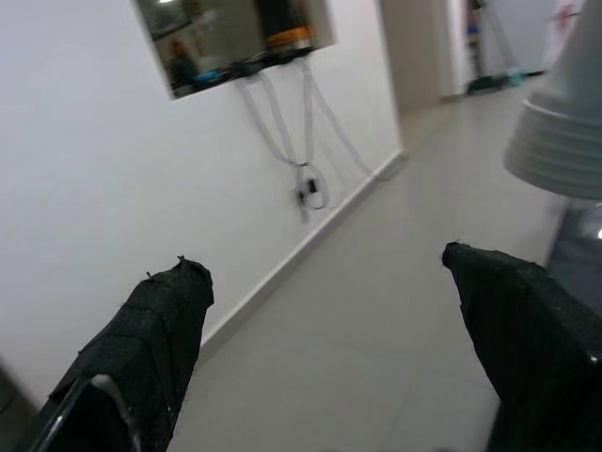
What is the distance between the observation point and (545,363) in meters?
0.068

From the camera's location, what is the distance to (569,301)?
0.233ft

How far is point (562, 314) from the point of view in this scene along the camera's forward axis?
67mm

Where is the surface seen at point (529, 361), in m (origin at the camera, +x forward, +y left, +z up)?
(0.072, -0.043, -0.026)

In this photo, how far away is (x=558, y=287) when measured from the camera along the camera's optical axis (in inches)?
2.98

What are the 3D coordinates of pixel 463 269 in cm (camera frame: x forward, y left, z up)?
(9.7, -4.1, -1.1)

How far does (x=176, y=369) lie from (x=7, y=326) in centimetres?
100.7

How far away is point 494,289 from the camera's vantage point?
0.083 meters

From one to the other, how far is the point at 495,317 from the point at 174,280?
71 millimetres

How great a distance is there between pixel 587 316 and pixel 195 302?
79 mm

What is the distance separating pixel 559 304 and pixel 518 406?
2.2cm

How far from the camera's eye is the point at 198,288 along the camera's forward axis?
9.3cm

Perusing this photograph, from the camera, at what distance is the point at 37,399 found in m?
0.889

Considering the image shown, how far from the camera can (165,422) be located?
0.239 ft

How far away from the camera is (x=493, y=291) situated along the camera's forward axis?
84mm

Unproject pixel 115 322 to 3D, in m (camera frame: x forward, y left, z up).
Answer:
(0.074, 0.037, -0.019)

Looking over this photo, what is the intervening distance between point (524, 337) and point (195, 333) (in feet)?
0.231

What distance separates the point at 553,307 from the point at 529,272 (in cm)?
1.2
